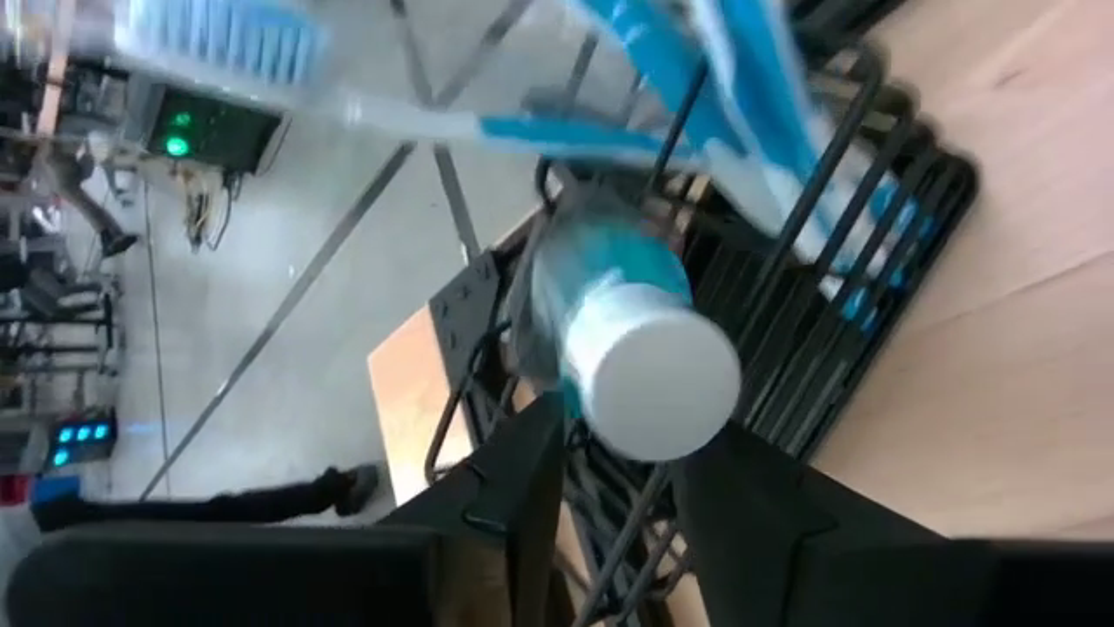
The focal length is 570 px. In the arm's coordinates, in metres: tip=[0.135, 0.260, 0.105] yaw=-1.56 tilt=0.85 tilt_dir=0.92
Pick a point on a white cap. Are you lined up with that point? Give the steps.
White cap: at (653, 377)
Where the gripper would land, going straight down: (801, 405)
Gap right in the image ≈ 0.026 m, ignoring height (the point only appears left of the landing spot because of the viewpoint)
Gap up in the image ≈ 0.007 m
Image right, in the arm's axes = (cos(yaw), sin(yaw)) = (cos(-1.56), sin(-1.56)) = (0.011, -1.000)
Image up, in the arm's axes = (-sin(yaw), cos(yaw)) = (1.000, 0.011)
Move = gap right · image right + gap up · image up = 0.026 · (0.011, -1.000) + 0.007 · (1.000, 0.011) = (0.007, -0.026) m
Goal = tip + move = (0.135, 0.260) + (0.007, -0.026) = (0.142, 0.234) m
Distance to move = √(0.007² + (-0.026)²) = 0.027 m
Lined up (within 0.02 m)? 0.027 ≥ 0.02, so no
